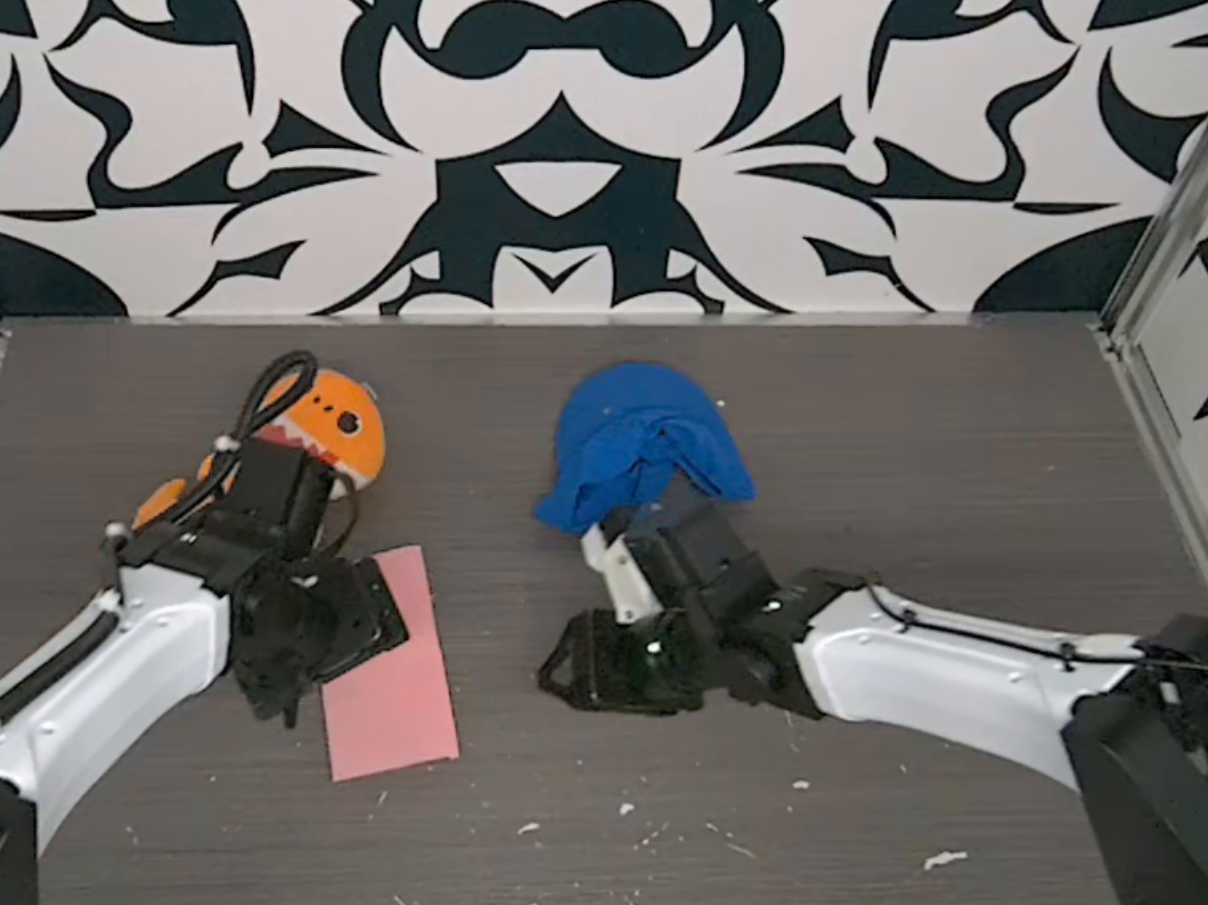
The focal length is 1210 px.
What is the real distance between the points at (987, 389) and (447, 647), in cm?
63.4
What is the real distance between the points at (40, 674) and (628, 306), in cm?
86.3
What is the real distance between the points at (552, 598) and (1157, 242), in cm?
70.8
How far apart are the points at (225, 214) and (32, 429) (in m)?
0.284
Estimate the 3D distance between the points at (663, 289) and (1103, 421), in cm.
46.0
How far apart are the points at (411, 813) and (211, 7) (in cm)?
68.0
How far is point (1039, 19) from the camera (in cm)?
103.8
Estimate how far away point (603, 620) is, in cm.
83.1
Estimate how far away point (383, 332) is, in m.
1.272
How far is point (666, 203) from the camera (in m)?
1.183
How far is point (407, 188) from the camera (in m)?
1.167
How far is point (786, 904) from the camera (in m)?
0.872
